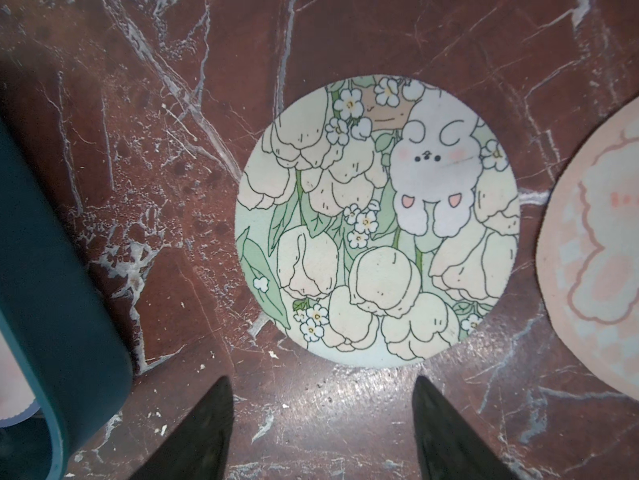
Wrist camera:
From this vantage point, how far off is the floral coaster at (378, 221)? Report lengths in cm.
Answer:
17.5cm
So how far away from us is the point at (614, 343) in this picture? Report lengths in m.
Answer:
0.156m
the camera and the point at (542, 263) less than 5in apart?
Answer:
no
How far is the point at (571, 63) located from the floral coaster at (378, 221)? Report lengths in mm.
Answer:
128mm
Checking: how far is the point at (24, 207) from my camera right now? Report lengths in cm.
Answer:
20.1cm
